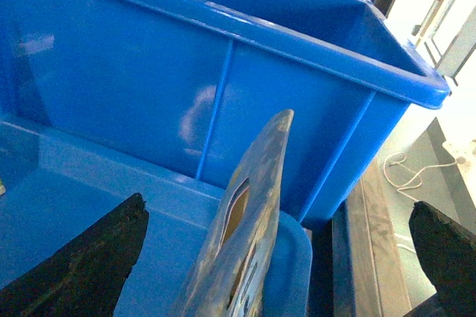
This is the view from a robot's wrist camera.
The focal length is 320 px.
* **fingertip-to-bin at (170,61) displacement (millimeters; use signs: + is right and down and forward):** (-70, 0, 147)
